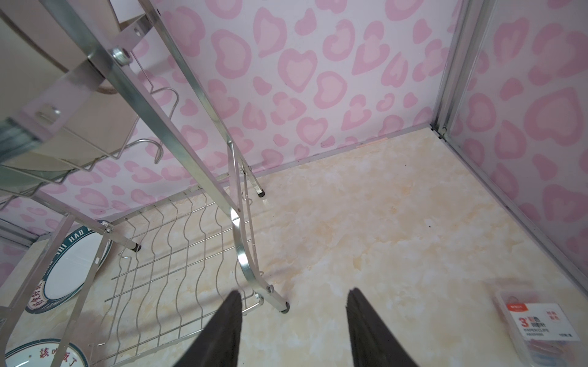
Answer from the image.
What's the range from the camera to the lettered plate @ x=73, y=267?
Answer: Approximately 484 mm.
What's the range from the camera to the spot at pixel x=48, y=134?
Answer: Approximately 84 mm.
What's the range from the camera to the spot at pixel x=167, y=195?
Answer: Approximately 576 mm.
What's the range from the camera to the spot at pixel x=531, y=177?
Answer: Approximately 331 mm.
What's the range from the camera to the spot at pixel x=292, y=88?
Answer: Approximately 412 mm.
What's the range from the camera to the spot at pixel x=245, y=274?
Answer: Approximately 231 mm.
